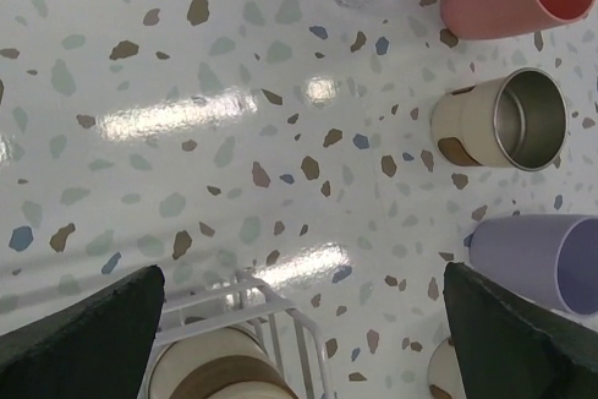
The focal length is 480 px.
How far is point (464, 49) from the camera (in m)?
0.430
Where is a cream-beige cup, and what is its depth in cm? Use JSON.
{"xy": [506, 121], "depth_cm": 41.0}
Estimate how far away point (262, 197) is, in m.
0.354
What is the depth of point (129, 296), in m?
0.122
